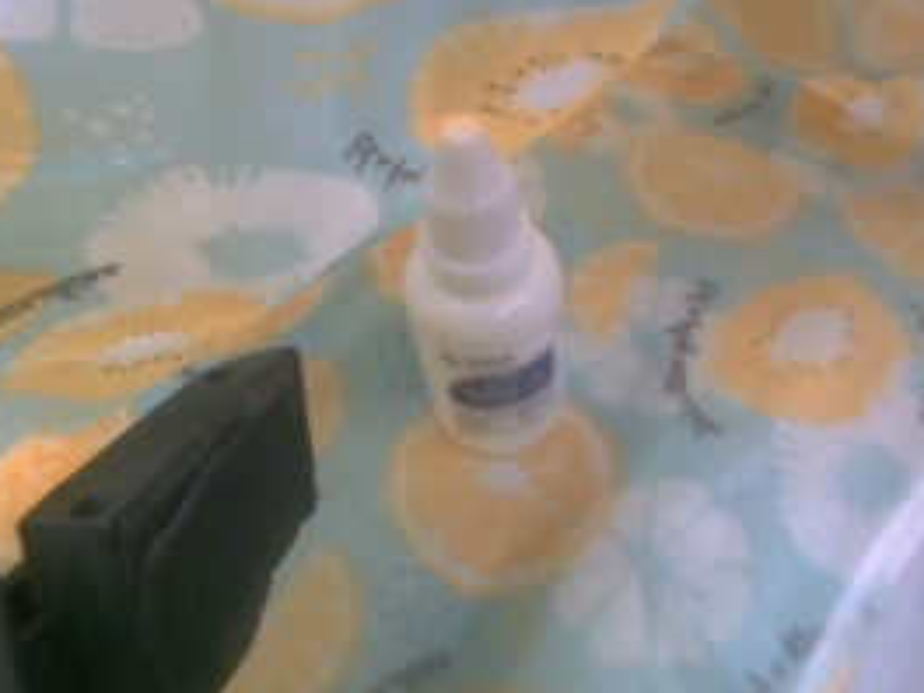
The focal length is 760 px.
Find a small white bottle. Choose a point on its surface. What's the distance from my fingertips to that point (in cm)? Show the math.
Where the fingertips would meet: at (625, 383), depth ≈ 11.4 cm
Small white bottle: at (484, 288), depth ≈ 13.7 cm
Ahead = object depth - fingertip depth = 13.7 - 11.4 = 2.3 cm
Right of the fingertips ≈ -2.3 cm
Down from the fingertips ≈ -1.5 cm
Total distance = √(ahead² + right² + down²) = √(2.3² + (-2.3)² + (-1.5)²) = 3.6 cm
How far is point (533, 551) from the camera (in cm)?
16.0
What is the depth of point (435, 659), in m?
0.148
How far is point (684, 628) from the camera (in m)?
0.144
